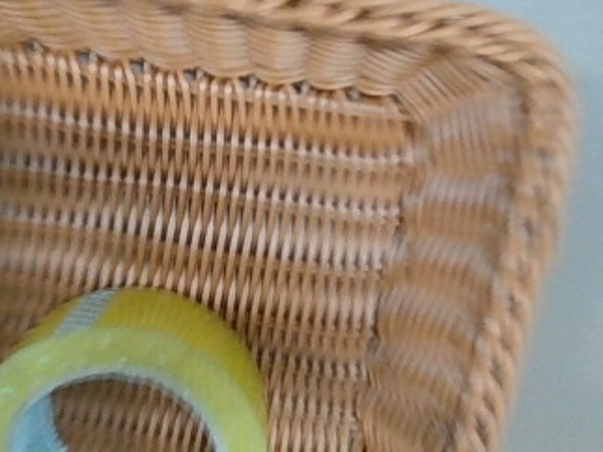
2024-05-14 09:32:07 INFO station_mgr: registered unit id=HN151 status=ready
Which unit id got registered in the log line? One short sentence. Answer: The registered unit id is HN151.
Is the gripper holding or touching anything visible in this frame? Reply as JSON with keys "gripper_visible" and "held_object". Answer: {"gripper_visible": false, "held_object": null}
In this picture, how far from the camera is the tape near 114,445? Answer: 30.4 centimetres
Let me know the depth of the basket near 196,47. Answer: 25.5 centimetres
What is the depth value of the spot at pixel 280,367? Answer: 30.0 centimetres
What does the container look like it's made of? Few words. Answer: Woven wicker or wicker-like strands
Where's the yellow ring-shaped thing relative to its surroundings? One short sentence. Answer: It is inside the basket, resting on the bottom.
